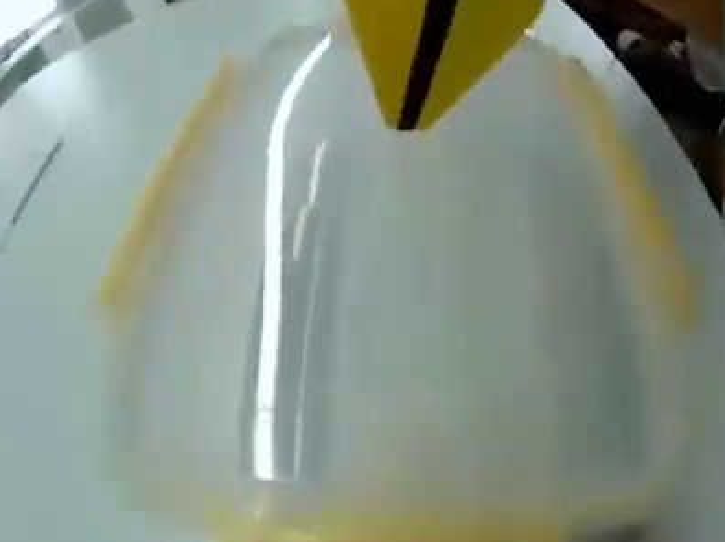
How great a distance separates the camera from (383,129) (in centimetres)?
22.4

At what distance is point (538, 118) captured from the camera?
0.224 meters

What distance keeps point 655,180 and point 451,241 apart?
15.2 cm

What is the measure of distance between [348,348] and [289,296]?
0.119 feet

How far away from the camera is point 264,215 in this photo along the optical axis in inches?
7.68

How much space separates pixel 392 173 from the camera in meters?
0.201

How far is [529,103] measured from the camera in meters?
0.234

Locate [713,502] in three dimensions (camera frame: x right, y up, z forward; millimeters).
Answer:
(151, -96, 92)

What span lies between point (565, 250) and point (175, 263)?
0.194 m

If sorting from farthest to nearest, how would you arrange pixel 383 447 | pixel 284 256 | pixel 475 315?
pixel 284 256 > pixel 475 315 > pixel 383 447

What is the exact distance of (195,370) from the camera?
15.4 cm

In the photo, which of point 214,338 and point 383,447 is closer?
point 383,447

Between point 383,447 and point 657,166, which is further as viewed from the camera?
point 657,166

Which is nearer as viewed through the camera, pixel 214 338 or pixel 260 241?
pixel 214 338

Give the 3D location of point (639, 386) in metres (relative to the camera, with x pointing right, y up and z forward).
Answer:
(0.116, -0.046, 0.128)

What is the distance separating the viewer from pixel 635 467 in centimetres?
11.0

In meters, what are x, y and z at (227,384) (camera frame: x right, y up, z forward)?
(-0.057, -0.045, 0.149)

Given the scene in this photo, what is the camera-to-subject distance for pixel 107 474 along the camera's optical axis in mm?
131

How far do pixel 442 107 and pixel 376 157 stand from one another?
120mm

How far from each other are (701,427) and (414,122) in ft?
0.569

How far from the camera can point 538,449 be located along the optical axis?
121 millimetres

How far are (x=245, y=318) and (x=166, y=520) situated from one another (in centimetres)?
9.5

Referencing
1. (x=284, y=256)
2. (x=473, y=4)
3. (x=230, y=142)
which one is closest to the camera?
(x=473, y=4)
